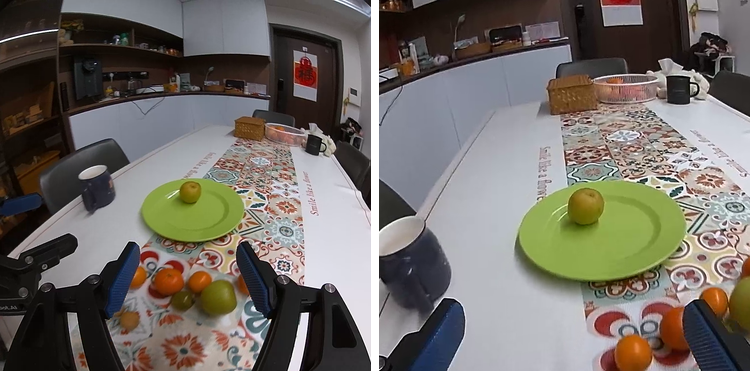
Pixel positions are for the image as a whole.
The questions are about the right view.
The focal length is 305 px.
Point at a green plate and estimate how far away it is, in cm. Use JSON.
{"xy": [616, 250], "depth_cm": 36.9}
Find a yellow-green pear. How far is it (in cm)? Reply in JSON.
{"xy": [586, 205], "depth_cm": 39.3}
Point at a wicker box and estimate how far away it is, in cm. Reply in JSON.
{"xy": [572, 96], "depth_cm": 94.6}
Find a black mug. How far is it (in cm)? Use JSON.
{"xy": [680, 89], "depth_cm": 92.1}
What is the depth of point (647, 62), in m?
2.27
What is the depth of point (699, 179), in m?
0.50
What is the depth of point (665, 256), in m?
0.32
